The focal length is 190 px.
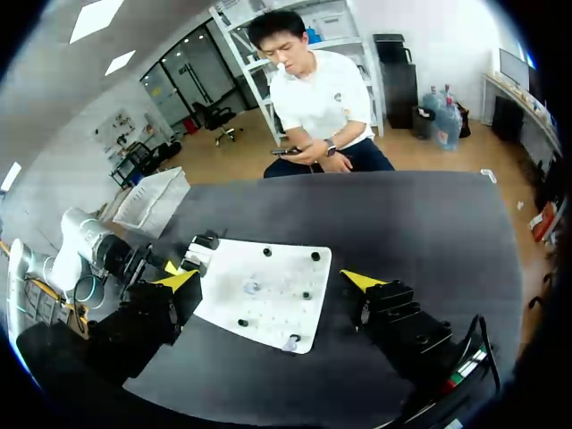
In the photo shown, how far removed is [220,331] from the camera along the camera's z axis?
9.61 inches

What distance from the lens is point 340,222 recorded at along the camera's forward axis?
11.83 inches

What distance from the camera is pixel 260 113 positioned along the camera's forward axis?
3.25 meters

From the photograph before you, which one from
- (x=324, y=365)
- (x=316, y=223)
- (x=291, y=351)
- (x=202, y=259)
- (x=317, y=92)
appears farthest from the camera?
(x=317, y=92)

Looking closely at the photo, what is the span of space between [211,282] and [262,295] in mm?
105

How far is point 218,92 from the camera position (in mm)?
3505

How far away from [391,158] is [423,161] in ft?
0.98

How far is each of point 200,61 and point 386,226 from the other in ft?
14.75

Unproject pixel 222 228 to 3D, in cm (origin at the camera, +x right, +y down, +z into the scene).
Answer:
(-11.4, 4.3, 40.0)

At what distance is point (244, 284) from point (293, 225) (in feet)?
0.44

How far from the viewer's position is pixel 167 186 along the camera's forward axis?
0.50m

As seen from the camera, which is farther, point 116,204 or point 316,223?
point 116,204

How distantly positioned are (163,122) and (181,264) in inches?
208.24

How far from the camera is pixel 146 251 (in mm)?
310

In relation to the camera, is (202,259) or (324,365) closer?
(324,365)

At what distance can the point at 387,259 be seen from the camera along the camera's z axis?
228mm

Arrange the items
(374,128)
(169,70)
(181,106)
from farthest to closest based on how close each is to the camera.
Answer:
(181,106) → (169,70) → (374,128)

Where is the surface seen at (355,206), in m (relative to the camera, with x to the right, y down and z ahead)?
(0.139, -0.004, 0.310)

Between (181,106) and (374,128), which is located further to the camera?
(181,106)

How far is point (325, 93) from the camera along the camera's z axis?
68.1cm

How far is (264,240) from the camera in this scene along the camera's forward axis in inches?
13.23

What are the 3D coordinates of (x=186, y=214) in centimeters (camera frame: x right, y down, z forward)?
(-25.4, 1.6, 49.9)

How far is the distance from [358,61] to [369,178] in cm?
191.2
